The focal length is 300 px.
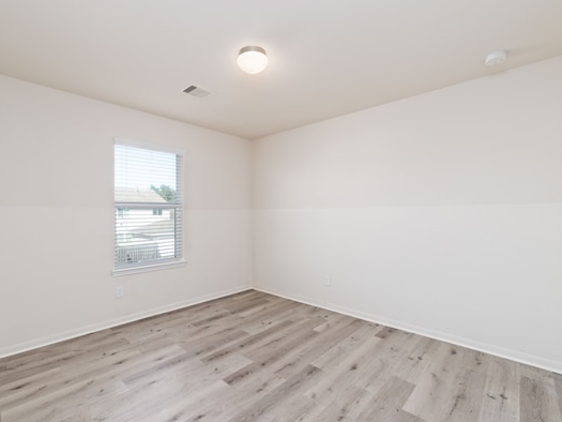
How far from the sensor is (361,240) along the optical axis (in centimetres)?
373

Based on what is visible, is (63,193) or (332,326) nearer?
(63,193)

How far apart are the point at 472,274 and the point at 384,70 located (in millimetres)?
2065

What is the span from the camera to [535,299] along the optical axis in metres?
2.70

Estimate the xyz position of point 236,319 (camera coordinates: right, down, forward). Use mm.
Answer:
(-546, 1299, 3562)

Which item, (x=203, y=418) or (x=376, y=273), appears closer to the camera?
(x=203, y=418)

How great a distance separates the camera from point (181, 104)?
3.35m

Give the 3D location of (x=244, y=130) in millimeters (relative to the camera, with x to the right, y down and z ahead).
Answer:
(-548, -1191, 4432)

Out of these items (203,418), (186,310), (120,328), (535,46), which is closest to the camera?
(203,418)

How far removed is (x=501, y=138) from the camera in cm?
286

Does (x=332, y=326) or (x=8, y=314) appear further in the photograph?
(x=332, y=326)

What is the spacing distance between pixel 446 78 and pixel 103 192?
3659 millimetres

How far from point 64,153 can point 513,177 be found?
13.9 ft

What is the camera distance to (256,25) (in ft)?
6.72

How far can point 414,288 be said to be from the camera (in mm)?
3326

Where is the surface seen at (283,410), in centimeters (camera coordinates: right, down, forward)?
(1, 134, 201)

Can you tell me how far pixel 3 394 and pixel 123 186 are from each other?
6.95 feet

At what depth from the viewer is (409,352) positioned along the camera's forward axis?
286cm

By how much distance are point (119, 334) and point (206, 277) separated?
4.65 feet

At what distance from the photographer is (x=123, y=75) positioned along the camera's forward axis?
2.64 meters

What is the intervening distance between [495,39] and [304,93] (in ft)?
5.13

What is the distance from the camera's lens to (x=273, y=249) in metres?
4.69

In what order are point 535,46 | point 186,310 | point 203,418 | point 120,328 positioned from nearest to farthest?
point 203,418
point 535,46
point 120,328
point 186,310
